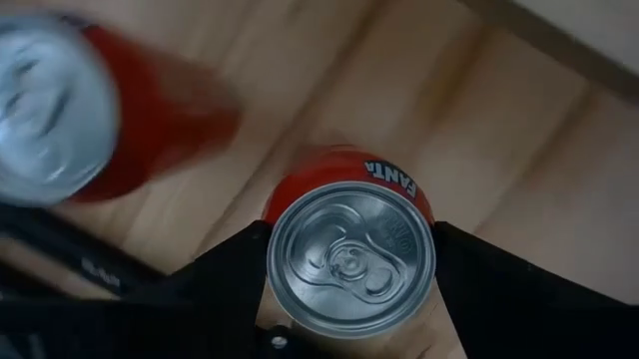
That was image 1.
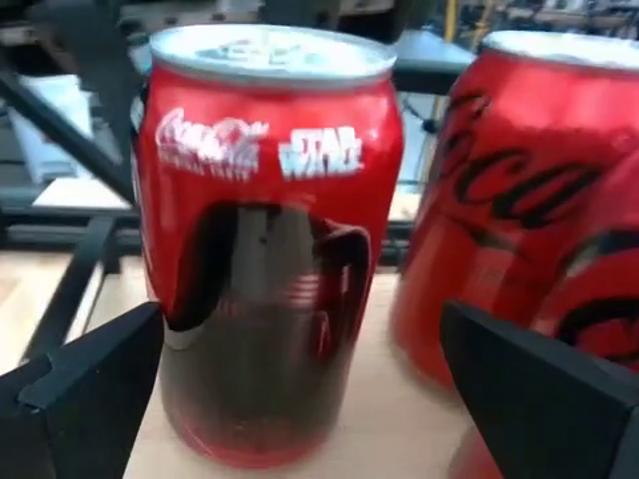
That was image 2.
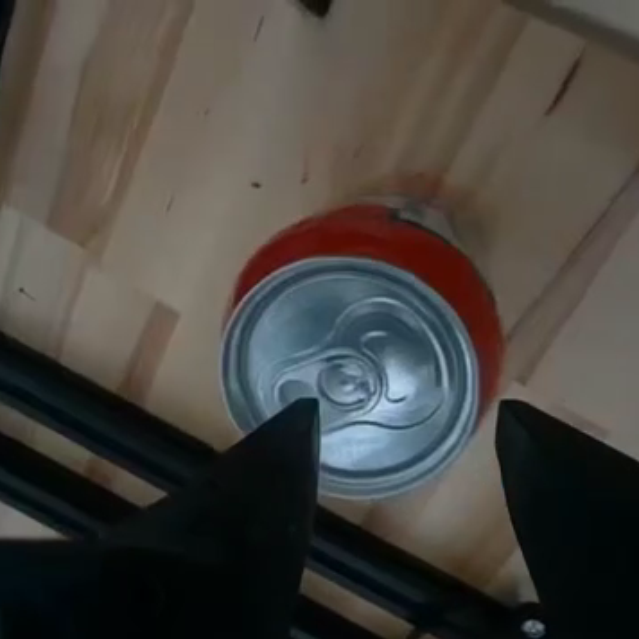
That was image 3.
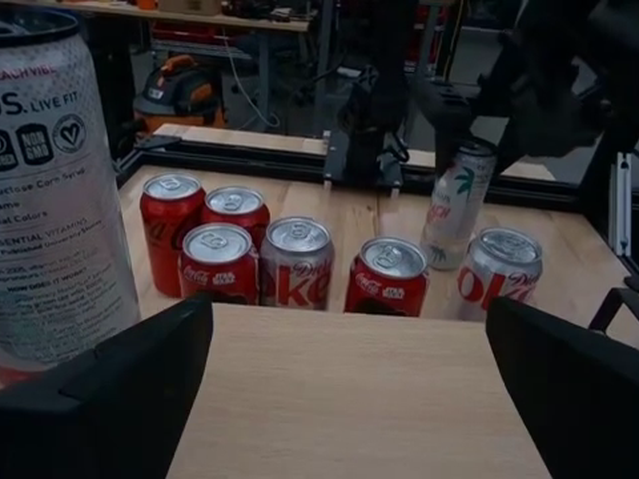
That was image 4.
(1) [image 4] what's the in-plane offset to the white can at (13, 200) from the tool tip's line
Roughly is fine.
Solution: Go 9 cm left and 3 cm up.
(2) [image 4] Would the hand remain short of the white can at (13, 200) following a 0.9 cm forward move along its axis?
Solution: yep
